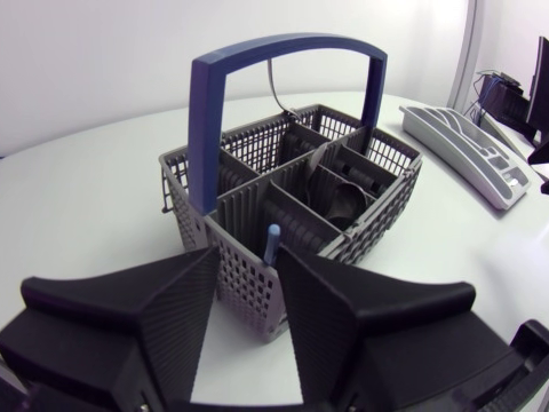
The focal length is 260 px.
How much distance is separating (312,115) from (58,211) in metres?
0.38

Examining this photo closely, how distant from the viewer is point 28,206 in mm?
275

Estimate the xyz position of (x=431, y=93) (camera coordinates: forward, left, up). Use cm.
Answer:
(104.8, -81.4, 54.3)

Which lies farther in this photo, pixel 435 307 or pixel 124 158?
pixel 124 158

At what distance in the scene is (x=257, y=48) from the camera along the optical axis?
11.5 centimetres

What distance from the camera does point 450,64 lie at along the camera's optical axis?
3.196 ft

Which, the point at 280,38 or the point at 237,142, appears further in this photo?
the point at 237,142

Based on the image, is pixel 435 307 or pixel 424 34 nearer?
pixel 435 307

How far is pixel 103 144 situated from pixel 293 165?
1.376 ft

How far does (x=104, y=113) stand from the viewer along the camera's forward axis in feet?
1.59

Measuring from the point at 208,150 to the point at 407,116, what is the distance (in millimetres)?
582

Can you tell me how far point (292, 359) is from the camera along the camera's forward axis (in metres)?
0.20

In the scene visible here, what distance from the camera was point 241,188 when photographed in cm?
17.6

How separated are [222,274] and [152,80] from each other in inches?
20.53

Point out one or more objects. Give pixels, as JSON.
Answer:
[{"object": "thin blue handle", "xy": [271, 242]}]

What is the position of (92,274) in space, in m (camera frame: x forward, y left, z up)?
(0.227, 0.197, -0.080)

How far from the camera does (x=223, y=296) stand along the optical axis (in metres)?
0.21

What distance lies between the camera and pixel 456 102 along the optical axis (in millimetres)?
784
